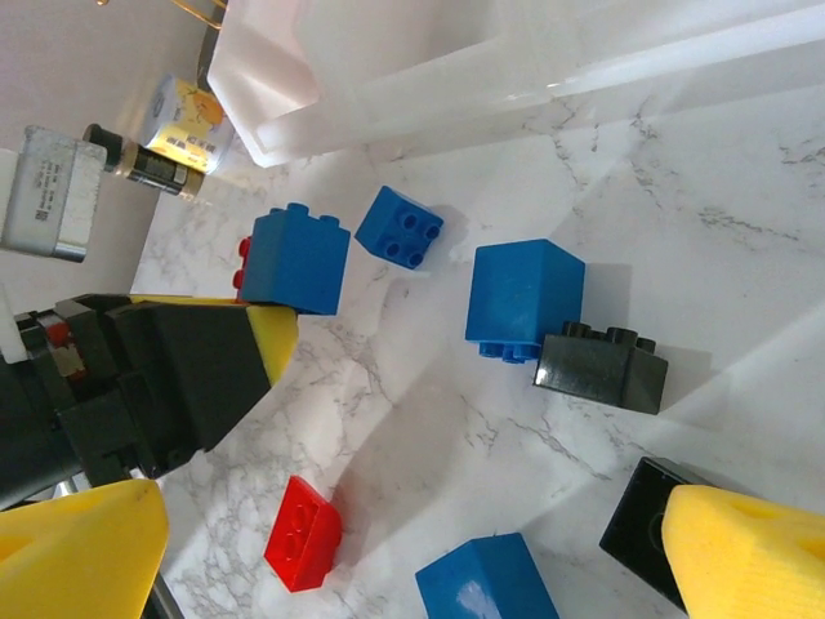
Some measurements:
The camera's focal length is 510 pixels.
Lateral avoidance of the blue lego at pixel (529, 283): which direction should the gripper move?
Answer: left
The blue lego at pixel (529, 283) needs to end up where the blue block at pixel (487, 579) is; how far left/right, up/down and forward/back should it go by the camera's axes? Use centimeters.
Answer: left 1.7cm; down 10.0cm; back 1.4cm
